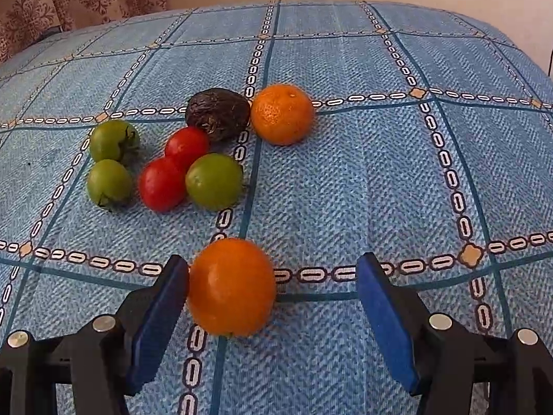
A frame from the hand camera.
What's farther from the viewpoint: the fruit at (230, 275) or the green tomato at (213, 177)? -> The green tomato is further.
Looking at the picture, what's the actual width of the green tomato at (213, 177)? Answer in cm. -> About 2.8 centimetres, judging by the image.
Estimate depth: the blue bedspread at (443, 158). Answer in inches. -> It's about 6.7 inches away.
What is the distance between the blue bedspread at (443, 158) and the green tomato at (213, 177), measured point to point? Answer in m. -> ~0.133 metres
